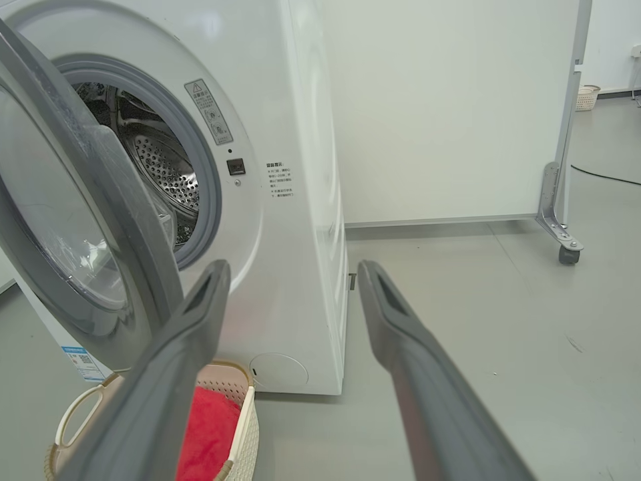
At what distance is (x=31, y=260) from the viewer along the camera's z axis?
1.534 feet

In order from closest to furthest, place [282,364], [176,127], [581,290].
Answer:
[176,127] < [282,364] < [581,290]

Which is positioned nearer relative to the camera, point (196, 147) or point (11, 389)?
point (196, 147)

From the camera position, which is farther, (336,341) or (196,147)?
(336,341)

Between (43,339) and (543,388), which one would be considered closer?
(543,388)

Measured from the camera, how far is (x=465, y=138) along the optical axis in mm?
896

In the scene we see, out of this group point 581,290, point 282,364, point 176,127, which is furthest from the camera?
point 581,290

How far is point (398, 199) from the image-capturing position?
3.254 feet

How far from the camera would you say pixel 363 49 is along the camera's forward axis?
83.5cm

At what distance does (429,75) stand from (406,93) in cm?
6.3

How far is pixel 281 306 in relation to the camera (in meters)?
0.511

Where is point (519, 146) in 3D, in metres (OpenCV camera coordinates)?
(0.491, -0.232, 0.883)

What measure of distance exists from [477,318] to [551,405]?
237 millimetres

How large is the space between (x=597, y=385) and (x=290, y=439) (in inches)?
20.43

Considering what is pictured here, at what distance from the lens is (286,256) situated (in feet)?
1.535

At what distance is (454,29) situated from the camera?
0.793 m

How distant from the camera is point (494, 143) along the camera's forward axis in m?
0.891

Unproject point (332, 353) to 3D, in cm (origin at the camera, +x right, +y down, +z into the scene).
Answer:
(1.9, 19.1, 54.7)

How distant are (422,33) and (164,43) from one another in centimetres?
65.7

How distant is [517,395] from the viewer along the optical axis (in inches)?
22.26

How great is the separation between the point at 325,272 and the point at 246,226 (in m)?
0.141

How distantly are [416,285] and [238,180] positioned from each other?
632mm

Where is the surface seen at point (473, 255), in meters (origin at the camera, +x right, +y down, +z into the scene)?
(0.437, 0.045, 1.003)
